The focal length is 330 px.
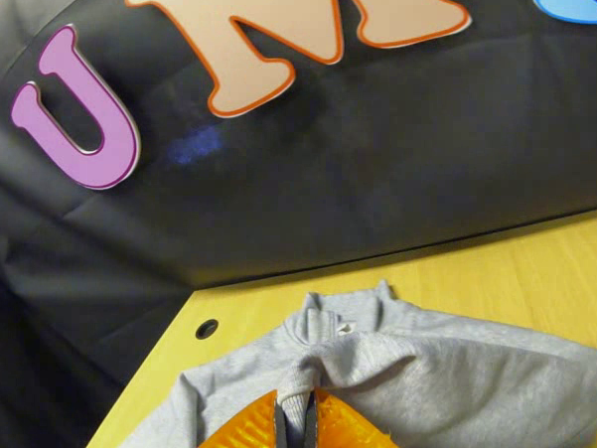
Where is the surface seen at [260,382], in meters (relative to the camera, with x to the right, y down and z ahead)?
(-0.050, 0.235, 0.369)

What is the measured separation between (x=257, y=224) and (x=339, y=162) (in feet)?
0.587

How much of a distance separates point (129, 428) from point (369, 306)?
454 millimetres

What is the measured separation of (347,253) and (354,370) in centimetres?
38.7

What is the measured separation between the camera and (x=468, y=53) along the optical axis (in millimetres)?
314

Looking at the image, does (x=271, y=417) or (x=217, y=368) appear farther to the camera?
(x=217, y=368)

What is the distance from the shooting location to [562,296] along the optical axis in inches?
11.22

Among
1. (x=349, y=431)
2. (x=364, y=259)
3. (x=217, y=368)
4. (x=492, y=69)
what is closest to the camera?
(x=349, y=431)

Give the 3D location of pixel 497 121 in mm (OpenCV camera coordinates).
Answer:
(264, -165, 350)

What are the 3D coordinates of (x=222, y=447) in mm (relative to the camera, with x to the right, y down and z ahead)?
(-25, 81, 77)

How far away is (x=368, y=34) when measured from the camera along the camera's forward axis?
33.2cm

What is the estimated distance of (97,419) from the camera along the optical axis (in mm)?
624

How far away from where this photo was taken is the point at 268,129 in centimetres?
42.8

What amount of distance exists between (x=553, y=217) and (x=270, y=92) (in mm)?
477

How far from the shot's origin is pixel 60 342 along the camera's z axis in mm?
682

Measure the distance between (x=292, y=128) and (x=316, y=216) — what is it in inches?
6.19

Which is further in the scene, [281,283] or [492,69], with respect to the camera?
[281,283]

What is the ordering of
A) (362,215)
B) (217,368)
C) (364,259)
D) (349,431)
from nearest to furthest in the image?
(349,431), (217,368), (362,215), (364,259)

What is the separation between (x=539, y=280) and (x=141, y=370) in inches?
27.62

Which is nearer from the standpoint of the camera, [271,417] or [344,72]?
[271,417]

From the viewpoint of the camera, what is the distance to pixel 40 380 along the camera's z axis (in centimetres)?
54.0

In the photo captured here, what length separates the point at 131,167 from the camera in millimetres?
467

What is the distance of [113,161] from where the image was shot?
463mm
